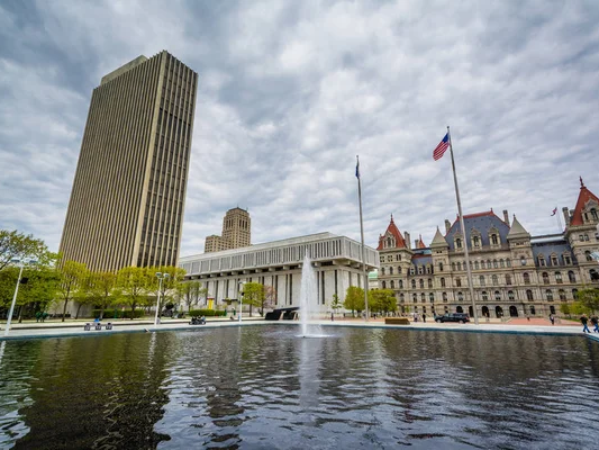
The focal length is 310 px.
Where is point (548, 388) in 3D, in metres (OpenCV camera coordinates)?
(7.45, 4.88, 9.11)

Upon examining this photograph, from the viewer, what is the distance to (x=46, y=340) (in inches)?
918

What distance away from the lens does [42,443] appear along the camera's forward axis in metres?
5.49

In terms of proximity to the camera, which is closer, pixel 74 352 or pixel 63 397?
pixel 63 397

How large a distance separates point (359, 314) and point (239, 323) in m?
41.3

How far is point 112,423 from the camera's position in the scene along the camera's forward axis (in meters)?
6.44

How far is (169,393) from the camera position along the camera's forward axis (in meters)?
9.00

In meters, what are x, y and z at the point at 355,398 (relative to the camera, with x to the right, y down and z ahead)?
(1.51, 4.66, 8.29)

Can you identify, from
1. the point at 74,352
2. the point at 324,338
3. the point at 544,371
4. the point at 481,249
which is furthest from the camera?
the point at 481,249

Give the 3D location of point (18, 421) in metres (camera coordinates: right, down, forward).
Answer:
(-5.89, 4.12, 6.65)

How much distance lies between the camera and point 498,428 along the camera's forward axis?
20.1ft

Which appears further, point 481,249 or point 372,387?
point 481,249

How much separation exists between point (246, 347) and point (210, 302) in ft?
211

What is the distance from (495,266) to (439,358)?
69.8m

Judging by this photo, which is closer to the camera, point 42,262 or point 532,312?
point 42,262

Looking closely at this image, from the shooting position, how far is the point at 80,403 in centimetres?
785

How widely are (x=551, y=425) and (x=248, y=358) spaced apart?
12027mm

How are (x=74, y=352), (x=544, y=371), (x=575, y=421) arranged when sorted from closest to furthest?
(x=575, y=421) → (x=544, y=371) → (x=74, y=352)

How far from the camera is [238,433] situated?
19.9 ft

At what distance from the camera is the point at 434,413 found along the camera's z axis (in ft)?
23.3

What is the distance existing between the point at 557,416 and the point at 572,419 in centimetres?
25

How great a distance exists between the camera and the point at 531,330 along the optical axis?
27.9m

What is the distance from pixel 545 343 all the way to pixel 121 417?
964 inches
